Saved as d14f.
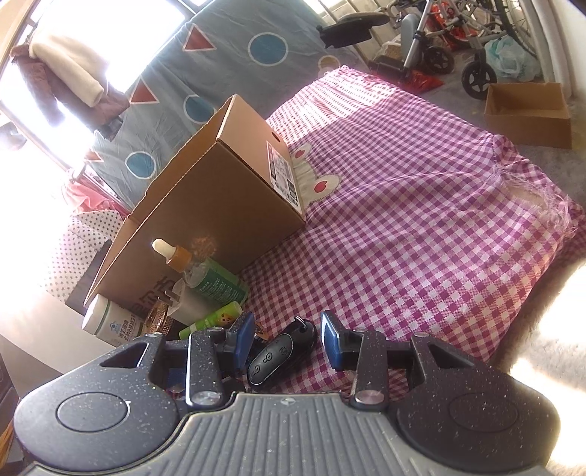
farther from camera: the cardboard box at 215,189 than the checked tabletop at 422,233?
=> yes
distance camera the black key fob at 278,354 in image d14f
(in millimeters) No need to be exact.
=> Looks like 165 millimetres.
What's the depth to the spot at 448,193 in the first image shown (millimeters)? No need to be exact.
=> About 166 millimetres from the camera.
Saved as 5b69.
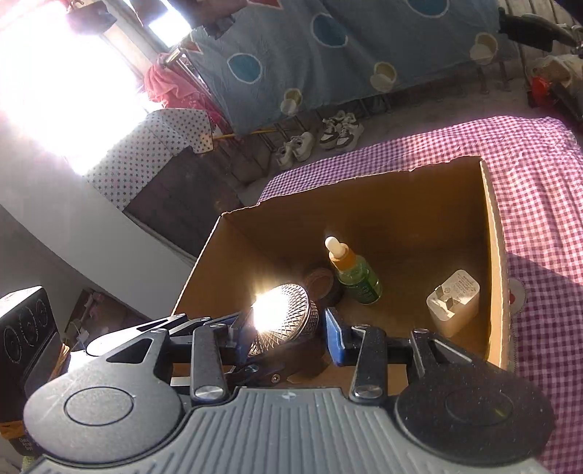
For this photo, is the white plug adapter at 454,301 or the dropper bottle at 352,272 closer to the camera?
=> The nearer one is the white plug adapter.
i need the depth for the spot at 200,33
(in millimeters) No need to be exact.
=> Somewhere near 1122 millimetres.
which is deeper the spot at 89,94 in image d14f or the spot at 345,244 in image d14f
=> The spot at 89,94 in image d14f, by depth.
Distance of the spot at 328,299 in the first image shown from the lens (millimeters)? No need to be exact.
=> The spot at 328,299 in the first image shown sits about 186 millimetres away.
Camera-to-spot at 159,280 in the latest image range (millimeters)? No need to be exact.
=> Roughly 982 millimetres from the viewpoint.
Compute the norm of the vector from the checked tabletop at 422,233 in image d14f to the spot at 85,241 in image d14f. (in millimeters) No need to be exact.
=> Around 1423 millimetres.
